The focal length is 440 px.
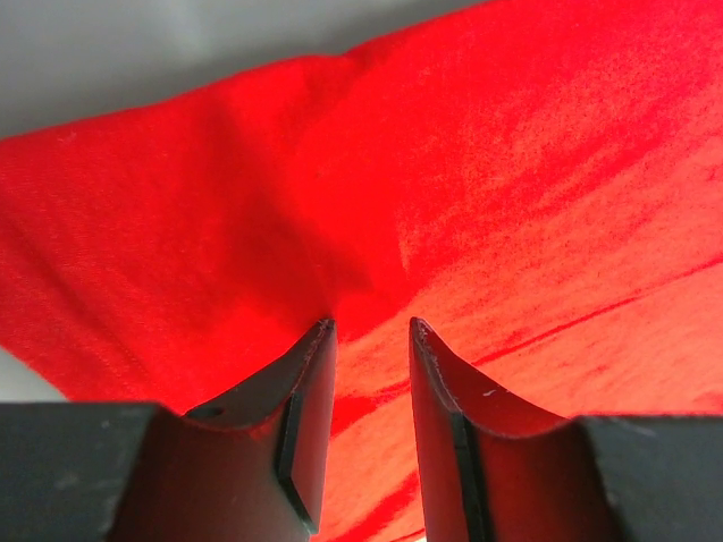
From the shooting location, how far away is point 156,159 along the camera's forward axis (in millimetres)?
108

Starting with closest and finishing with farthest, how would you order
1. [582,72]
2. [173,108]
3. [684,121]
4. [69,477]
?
[69,477] < [173,108] < [582,72] < [684,121]

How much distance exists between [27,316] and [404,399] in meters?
0.14

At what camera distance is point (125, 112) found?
100 millimetres

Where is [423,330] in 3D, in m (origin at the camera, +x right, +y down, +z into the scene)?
(0.018, 0.017, 0.128)

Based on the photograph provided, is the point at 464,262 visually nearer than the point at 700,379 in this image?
Yes

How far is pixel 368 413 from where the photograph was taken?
0.636 ft

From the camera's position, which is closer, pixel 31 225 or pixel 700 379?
pixel 31 225

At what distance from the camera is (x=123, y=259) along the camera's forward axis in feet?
0.40

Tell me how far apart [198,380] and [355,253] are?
0.07m

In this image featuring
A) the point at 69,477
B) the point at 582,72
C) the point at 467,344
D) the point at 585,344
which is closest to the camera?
the point at 69,477

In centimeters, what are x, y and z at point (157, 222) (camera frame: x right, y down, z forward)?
(-5.4, -1.3, 11.7)

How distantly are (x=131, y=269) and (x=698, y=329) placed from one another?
27.1 centimetres

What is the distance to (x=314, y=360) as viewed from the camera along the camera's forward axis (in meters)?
0.10

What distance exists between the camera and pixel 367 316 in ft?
0.52

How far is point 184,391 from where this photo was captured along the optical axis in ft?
0.51

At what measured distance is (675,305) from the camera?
213mm

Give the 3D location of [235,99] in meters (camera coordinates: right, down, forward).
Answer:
(-0.030, -0.041, 0.105)

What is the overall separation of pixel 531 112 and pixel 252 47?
79 millimetres

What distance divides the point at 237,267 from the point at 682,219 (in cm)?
17.4

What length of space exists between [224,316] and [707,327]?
0.821 ft

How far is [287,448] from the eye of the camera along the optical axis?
0.216ft

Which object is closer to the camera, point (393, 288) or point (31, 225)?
point (31, 225)
